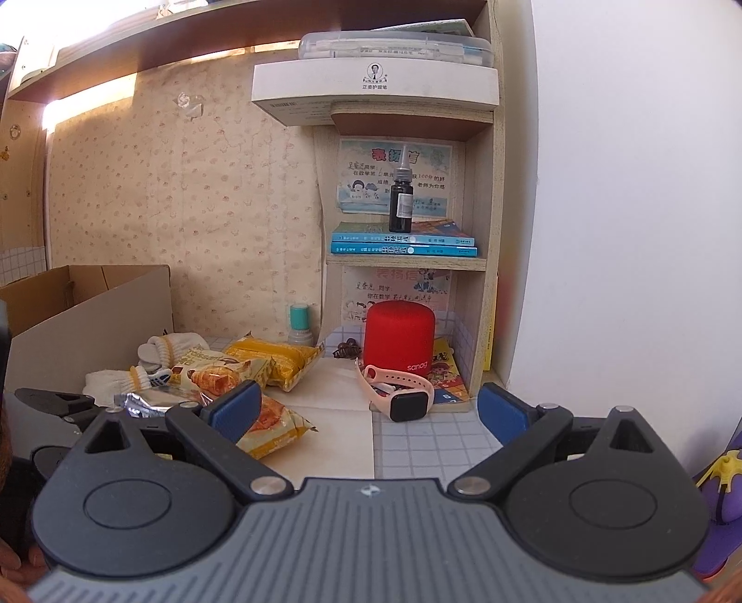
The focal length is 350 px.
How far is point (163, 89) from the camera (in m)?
0.389
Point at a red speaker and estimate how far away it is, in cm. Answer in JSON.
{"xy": [400, 329], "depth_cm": 35.4}
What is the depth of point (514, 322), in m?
0.383
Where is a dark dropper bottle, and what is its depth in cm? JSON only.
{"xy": [400, 204], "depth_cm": 34.6}
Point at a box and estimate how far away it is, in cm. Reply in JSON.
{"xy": [297, 93], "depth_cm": 26.9}
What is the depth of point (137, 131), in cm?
41.3
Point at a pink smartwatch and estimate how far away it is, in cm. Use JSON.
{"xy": [400, 405], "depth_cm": 31.8}
